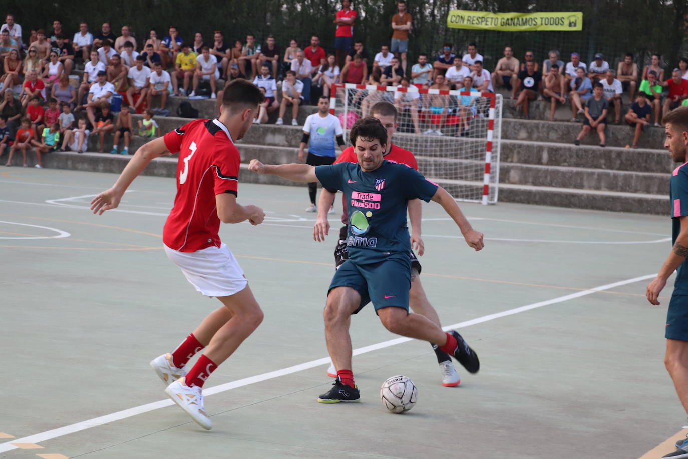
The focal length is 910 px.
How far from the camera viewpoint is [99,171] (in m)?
25.6

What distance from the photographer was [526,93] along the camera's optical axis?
81.6 feet

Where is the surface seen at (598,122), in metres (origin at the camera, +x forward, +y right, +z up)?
(23.34, 6.52, 2.74)

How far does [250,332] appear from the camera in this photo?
5.20 metres

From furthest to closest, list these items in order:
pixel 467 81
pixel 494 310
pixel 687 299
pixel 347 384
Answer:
pixel 467 81, pixel 494 310, pixel 347 384, pixel 687 299

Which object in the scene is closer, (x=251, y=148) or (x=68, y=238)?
(x=68, y=238)

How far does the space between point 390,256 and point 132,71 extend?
22632mm

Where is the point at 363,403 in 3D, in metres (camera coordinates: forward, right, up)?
(5.73, 0.12, -1.10)

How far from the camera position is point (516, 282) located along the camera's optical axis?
35.2 feet

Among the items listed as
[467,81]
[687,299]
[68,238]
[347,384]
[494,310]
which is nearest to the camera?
[687,299]

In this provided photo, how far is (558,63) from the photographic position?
24.8 metres

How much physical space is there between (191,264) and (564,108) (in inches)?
838

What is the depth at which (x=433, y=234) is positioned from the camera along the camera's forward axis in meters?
15.2

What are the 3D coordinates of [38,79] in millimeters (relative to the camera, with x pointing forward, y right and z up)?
(27125, -9105, 4474)

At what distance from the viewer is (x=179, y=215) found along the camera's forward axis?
204 inches

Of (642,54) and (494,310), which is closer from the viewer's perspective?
(494,310)

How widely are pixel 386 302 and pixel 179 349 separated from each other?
1.29 metres

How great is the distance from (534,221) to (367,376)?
12275 mm

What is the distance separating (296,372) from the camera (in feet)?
20.9

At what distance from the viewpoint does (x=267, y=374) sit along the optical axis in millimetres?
6246

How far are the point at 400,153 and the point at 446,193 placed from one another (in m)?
0.96

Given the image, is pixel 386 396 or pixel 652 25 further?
pixel 652 25

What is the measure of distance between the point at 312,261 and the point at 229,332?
649 cm
